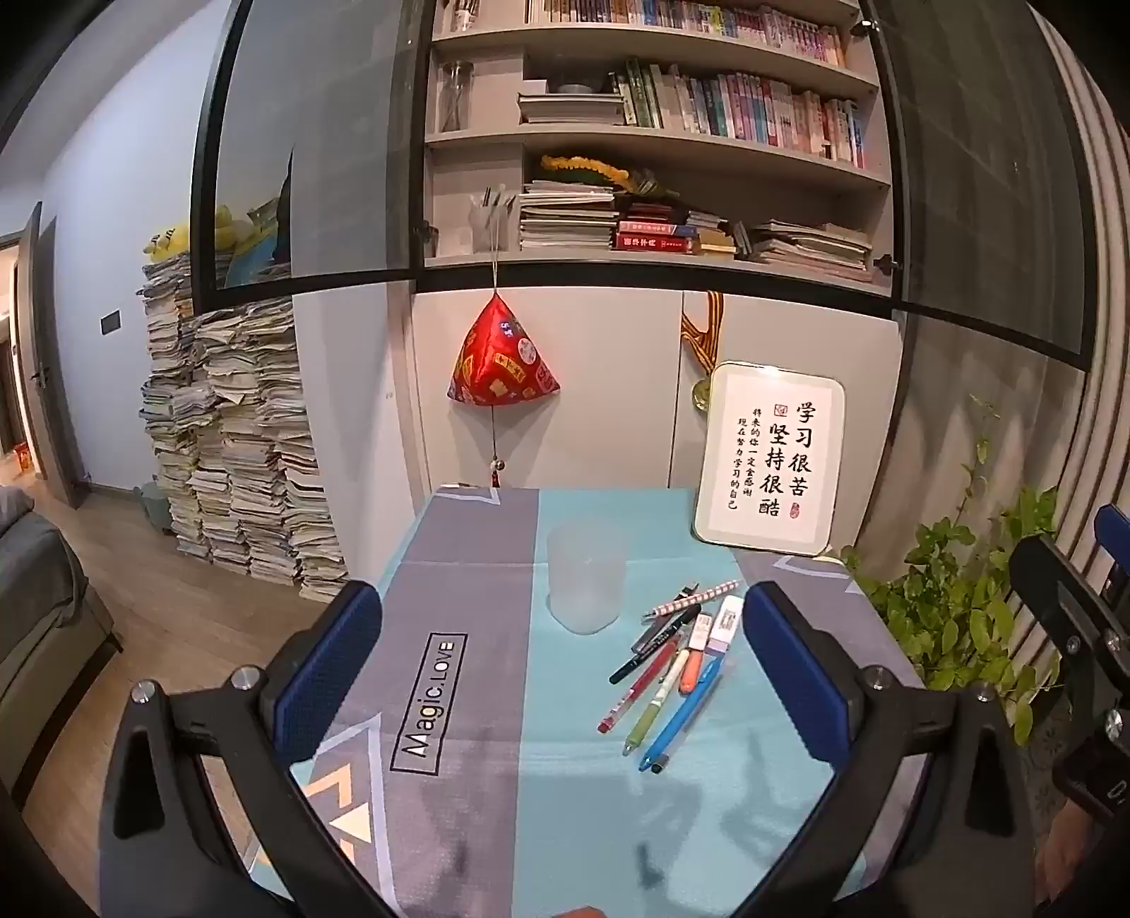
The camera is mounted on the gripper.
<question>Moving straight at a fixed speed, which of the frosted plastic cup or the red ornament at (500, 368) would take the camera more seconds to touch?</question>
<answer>The red ornament</answer>
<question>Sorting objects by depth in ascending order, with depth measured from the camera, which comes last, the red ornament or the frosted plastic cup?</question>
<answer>The red ornament</answer>
